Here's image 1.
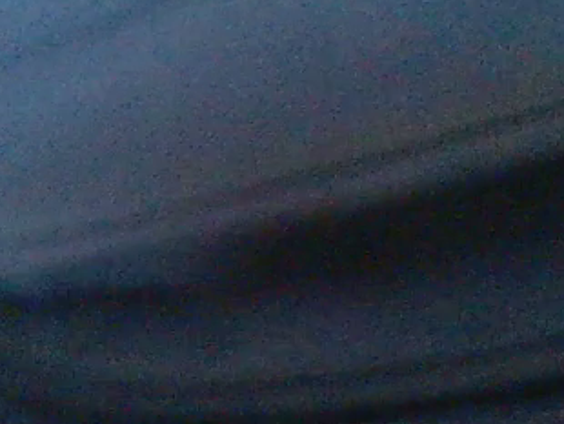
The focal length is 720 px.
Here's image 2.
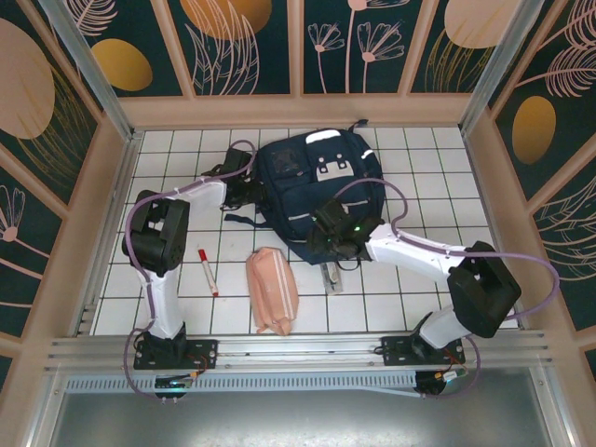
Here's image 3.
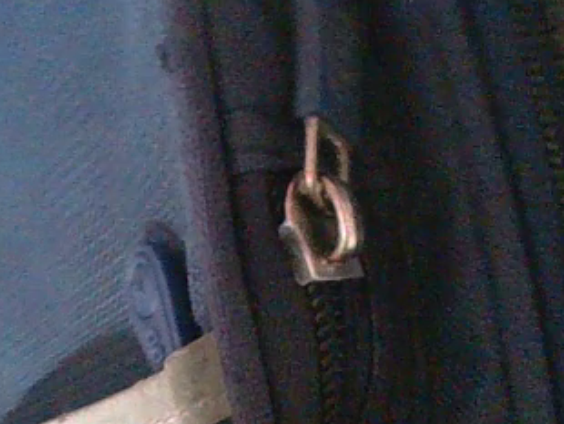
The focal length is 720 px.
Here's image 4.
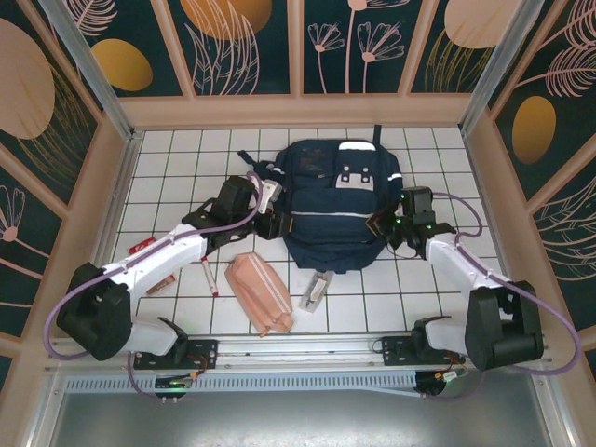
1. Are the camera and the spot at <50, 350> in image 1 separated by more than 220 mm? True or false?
False
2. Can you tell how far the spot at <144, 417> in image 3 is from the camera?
110 mm
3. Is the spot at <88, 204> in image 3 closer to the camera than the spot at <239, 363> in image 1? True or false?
False
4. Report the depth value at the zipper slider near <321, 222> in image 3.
79 mm
